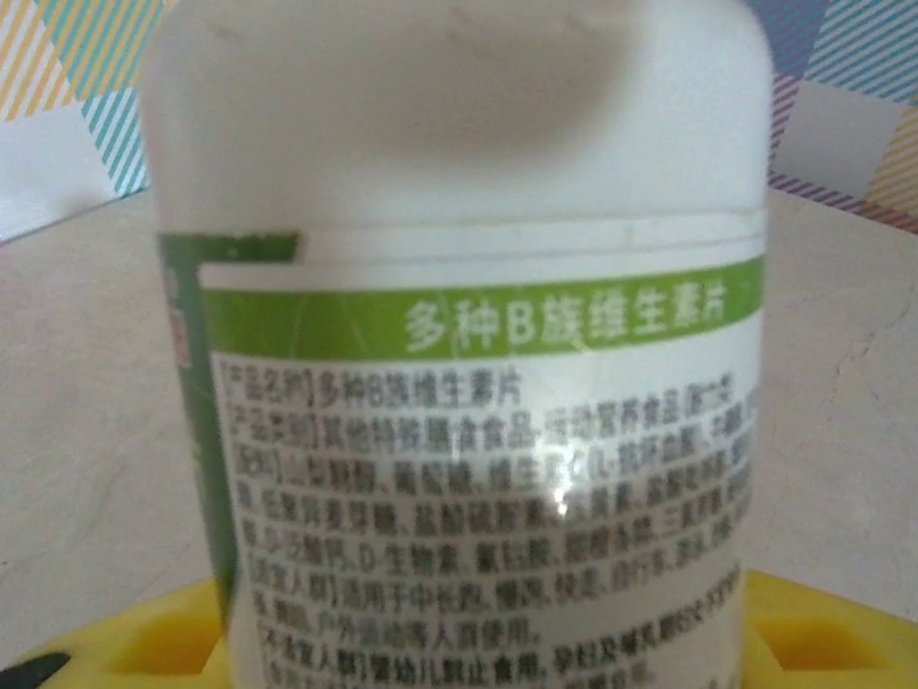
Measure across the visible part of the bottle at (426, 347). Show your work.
Physical size ≈ 5.1 cm
Edge pixels: (176, 347), (759, 347)
Size in pixels = 759 − 176 = 583 px
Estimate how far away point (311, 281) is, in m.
0.046
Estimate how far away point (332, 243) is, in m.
0.045
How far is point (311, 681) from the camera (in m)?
0.051
